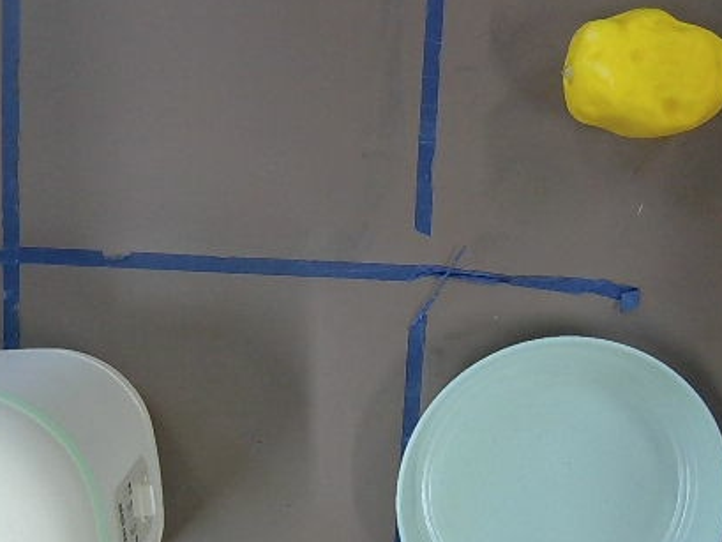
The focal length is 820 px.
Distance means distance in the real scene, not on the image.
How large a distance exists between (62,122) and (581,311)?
32.9 cm

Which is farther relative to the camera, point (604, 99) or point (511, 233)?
point (511, 233)

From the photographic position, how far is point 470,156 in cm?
49.2

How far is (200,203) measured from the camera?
19.37 inches

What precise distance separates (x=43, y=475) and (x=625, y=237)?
349 millimetres

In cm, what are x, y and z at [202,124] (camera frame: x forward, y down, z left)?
(48.9, -8.6, 9.3)

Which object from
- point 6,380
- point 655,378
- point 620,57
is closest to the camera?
point 6,380

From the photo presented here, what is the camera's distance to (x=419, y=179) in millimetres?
493

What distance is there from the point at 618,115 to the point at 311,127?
0.566 feet

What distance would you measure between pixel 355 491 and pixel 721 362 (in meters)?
0.238

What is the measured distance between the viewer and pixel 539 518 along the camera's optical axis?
0.501 metres

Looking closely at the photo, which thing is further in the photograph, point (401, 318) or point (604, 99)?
point (401, 318)

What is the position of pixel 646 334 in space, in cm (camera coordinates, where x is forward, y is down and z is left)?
(50.1, 3.9, -17.4)

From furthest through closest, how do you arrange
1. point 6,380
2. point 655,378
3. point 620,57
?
point 655,378, point 620,57, point 6,380

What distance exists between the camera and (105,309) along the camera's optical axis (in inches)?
19.50

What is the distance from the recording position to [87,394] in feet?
1.326

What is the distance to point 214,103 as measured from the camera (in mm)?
488

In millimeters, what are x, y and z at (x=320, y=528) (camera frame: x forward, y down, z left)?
(507, 162, 26)

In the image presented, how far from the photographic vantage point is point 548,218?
495 mm

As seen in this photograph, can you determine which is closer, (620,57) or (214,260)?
(620,57)

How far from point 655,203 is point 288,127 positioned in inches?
8.76

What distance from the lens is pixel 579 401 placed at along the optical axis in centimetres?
49.5

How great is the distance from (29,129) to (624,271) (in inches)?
14.30
